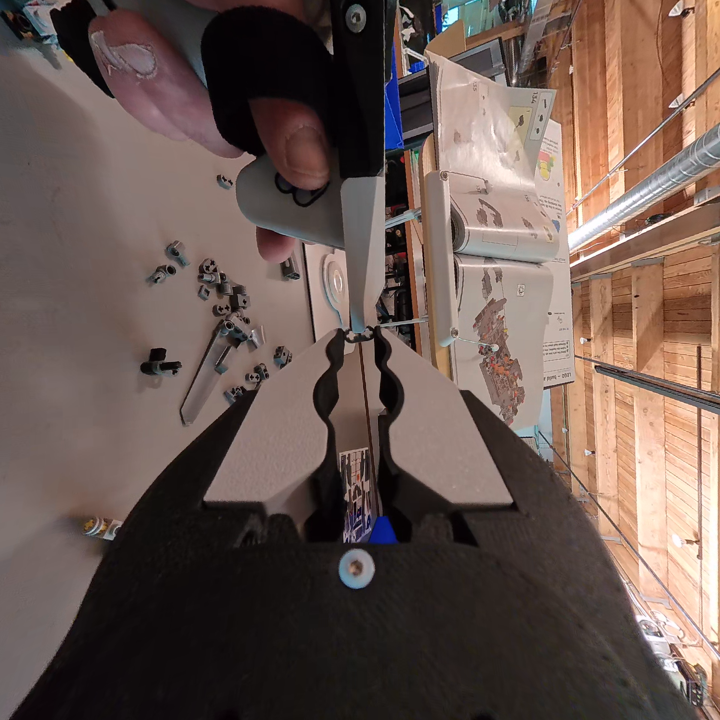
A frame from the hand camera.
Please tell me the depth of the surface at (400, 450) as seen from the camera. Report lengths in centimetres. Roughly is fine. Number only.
7
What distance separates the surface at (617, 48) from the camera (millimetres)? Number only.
3650
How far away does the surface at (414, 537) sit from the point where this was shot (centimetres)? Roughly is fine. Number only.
6
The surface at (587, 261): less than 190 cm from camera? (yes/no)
No.
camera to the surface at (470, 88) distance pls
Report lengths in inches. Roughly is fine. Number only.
16
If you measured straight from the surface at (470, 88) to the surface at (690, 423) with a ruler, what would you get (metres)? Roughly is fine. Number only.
4.87
